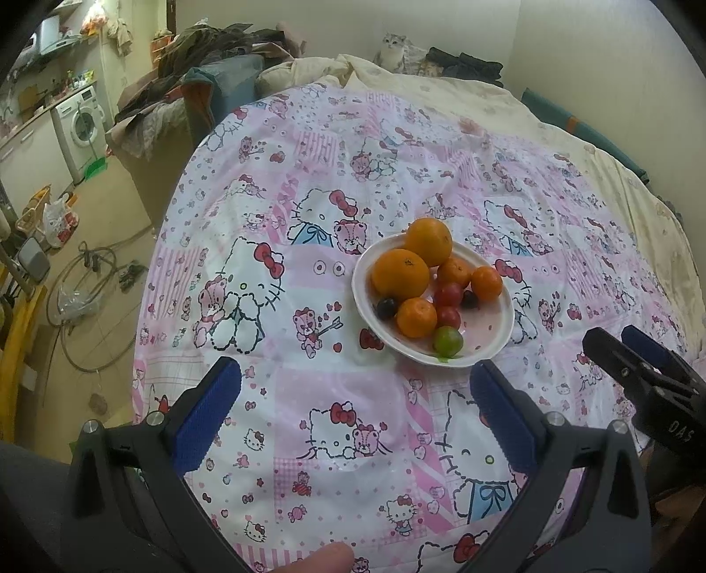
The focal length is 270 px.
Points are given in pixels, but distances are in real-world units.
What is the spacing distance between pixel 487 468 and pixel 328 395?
170 mm

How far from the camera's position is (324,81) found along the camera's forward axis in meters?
0.661

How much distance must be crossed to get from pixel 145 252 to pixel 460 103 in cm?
152.6

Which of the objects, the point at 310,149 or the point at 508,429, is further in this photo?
the point at 310,149

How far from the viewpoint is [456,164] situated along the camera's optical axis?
0.502m

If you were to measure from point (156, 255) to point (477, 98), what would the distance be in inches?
54.18

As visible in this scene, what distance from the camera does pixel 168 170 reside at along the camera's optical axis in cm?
61.6

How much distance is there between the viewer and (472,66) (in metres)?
1.076

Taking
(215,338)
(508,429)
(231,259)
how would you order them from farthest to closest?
1. (231,259)
2. (215,338)
3. (508,429)

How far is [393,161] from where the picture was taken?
18.97 inches

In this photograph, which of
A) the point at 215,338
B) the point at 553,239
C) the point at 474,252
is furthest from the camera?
the point at 553,239

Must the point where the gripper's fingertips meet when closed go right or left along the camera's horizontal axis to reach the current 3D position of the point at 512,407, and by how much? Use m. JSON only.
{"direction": "right", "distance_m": 0.050}

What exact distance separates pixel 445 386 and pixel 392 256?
14.9cm

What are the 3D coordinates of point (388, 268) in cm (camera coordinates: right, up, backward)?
(3.6, 1.6, -28.8)

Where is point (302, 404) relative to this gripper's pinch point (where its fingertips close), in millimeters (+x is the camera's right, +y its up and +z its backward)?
(-45, -72, -88)

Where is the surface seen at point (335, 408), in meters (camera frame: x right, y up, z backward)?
(-0.017, -0.112, -0.223)

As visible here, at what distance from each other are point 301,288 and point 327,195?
6.94 inches

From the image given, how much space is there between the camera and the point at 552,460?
0.043 meters

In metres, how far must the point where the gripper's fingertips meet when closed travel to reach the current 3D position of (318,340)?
0.140

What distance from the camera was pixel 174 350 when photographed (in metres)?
0.228

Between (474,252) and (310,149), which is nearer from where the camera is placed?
(474,252)

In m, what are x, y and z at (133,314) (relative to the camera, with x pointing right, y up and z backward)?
(-0.824, -0.117, -0.760)

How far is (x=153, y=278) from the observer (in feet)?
0.942

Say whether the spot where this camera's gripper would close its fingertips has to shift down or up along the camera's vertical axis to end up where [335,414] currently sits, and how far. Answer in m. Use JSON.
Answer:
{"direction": "down", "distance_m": 0.081}

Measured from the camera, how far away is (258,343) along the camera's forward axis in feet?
0.771

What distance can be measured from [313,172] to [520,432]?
46.5 centimetres
